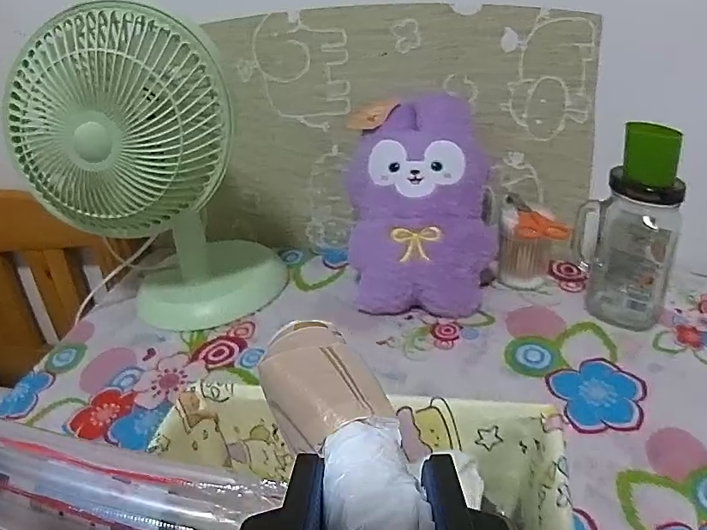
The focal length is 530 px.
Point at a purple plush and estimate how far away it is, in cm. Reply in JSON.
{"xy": [421, 243], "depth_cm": 46.7}
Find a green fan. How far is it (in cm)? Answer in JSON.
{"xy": [116, 96], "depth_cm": 33.7}
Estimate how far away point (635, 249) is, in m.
0.42
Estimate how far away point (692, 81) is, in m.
0.44
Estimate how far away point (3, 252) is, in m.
0.71
